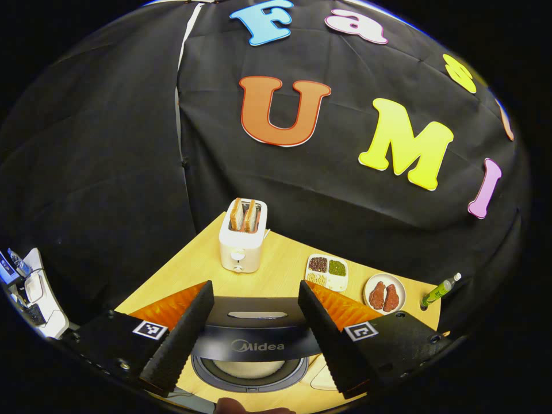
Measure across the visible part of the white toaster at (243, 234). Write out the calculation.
Real size ≈ 10.9 cm
Opposite edges: (220, 229), (263, 240)
Size in pixels = sqrt((263 - 220)^2 + (240 - 229)^2) = 44 px
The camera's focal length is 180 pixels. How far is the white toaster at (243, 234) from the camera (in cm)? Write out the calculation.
Distance from the camera = focal length * real size / size in pixels = 180 * 10.9 / 44 = 44.6 cm
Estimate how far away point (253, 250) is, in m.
0.429
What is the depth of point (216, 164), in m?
0.705
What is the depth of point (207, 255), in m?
0.530
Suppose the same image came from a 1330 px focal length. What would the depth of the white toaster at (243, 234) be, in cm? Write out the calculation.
Distance from the camera = focal length * real size / size in pixels = 1330 * 10.9 / 44 = 329.5 cm
